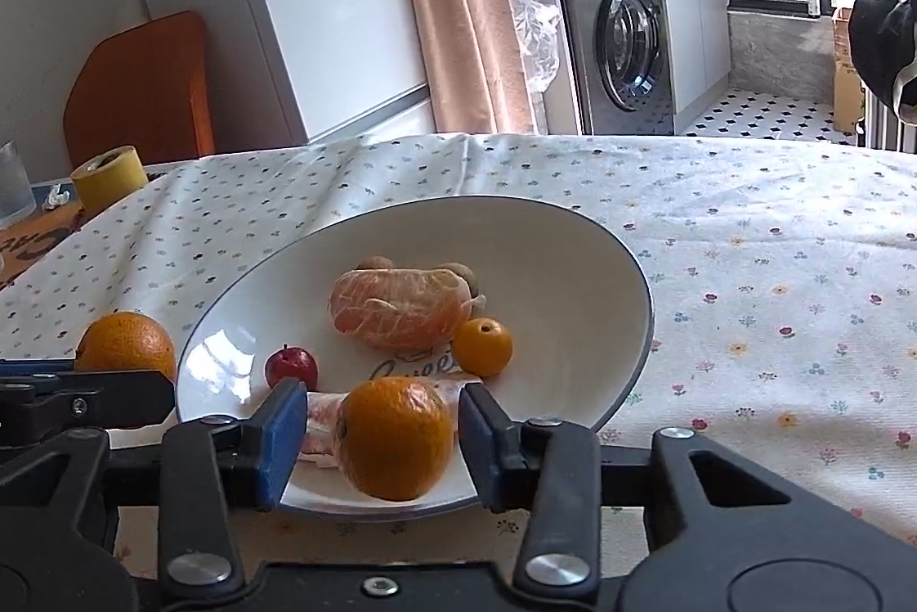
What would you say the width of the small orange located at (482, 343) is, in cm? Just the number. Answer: 2.5
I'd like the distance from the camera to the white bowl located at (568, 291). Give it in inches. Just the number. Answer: 10.7
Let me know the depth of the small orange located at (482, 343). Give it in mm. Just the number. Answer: 250
